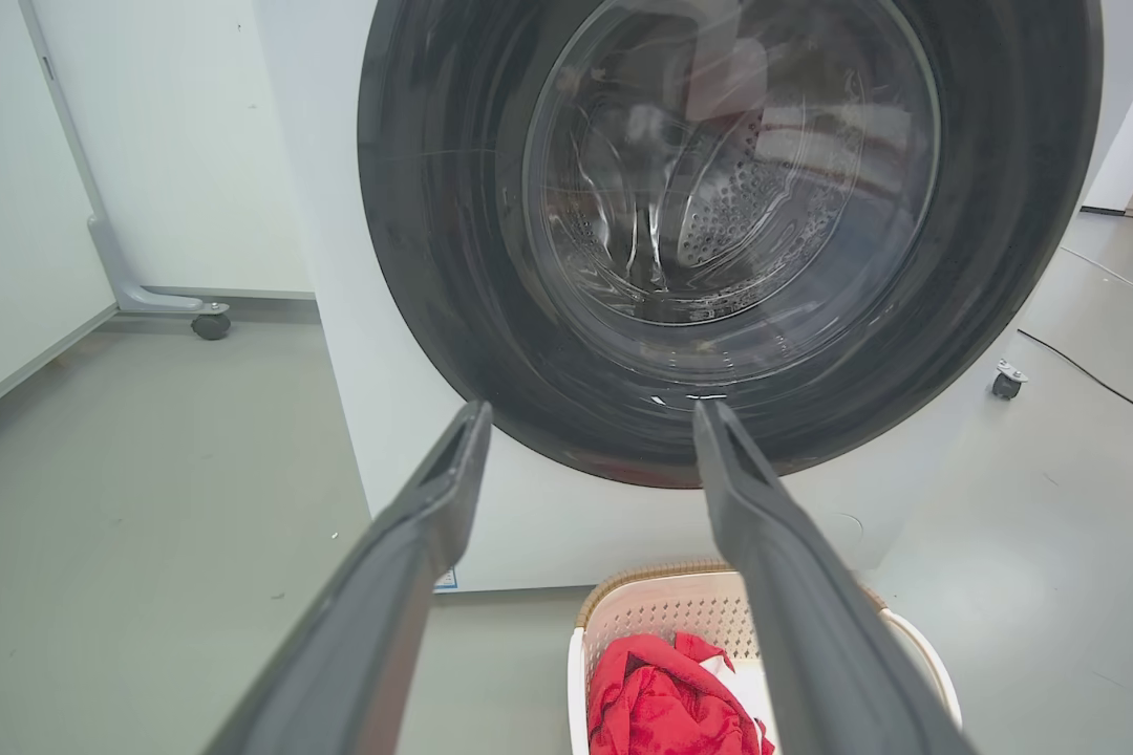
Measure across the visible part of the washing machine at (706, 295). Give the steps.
True span ~ 56.7 cm
Endpoints: (317, 295), (1027, 295)
Span in pixels = 1027 - 317 = 710 px
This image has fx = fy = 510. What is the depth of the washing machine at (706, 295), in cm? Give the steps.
Distance from the camera = focal length * true span / span in pixels = 510 * 56.7 / 710 = 40.7 cm
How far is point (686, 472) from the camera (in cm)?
46.5
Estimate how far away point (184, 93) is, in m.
0.922
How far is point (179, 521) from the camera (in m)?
0.674
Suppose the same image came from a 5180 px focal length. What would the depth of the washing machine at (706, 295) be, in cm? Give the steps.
Distance from the camera = focal length * true span / span in pixels = 5180 * 56.7 / 710 = 413.7 cm
